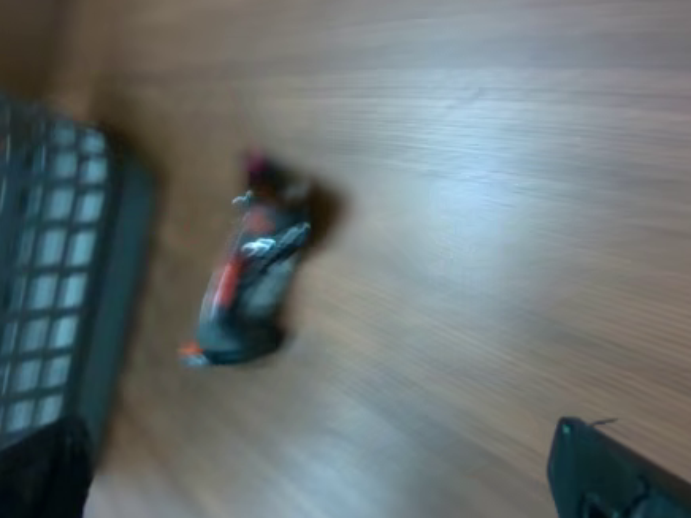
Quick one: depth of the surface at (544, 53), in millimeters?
209 millimeters
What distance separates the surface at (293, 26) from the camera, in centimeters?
31.8 centimeters
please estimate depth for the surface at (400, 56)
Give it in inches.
10.2 inches
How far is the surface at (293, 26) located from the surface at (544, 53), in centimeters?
16.8 centimeters
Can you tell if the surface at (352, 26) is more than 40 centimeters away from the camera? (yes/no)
no
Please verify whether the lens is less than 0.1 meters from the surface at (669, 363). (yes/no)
no
